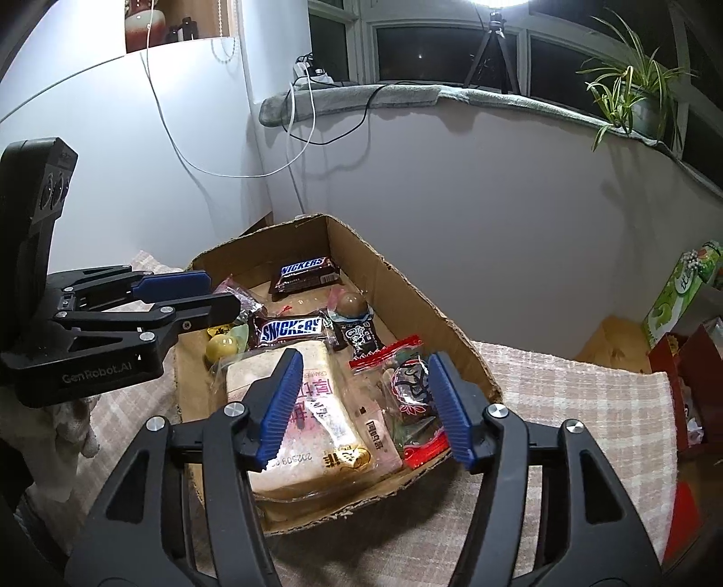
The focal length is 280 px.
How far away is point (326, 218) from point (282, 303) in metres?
0.103

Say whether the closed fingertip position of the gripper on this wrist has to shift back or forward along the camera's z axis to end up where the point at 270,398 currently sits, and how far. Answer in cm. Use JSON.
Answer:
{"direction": "back", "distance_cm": 4.6}

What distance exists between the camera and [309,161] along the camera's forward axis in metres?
0.611

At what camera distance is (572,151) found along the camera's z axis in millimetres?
361

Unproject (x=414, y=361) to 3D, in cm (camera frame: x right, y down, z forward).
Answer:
(3.3, 4.9, 17.2)

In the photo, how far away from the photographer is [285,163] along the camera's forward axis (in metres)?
0.638

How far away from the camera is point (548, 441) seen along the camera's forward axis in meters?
0.060

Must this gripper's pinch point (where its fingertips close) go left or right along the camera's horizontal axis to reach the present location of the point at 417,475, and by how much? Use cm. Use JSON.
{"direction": "right", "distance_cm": 2.3}

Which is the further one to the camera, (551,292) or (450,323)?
(551,292)

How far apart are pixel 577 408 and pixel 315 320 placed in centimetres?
23.8

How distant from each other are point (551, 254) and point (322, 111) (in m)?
0.584

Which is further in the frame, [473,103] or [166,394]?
[473,103]

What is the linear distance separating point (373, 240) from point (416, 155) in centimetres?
24.6

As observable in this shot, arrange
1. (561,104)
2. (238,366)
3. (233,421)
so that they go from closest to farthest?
(233,421) < (238,366) < (561,104)

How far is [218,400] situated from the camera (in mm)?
176

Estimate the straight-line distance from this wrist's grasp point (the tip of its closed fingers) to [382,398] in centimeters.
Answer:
5.8

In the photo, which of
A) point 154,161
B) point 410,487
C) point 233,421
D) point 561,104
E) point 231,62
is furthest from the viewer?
point 561,104

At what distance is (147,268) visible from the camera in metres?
0.352

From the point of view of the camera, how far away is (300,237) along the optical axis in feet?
0.982

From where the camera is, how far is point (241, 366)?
7.21 inches

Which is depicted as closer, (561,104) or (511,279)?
(511,279)

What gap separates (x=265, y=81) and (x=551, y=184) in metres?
0.715

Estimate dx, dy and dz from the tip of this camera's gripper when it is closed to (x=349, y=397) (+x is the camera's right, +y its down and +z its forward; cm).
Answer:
(-1.0, 3.7, 4.3)

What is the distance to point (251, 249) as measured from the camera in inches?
11.05

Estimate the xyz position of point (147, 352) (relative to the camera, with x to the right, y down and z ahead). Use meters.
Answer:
(-0.083, 0.026, 0.082)

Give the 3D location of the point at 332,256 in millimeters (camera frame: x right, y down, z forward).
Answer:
(-36, -34, 322)

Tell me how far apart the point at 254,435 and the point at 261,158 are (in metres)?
0.737
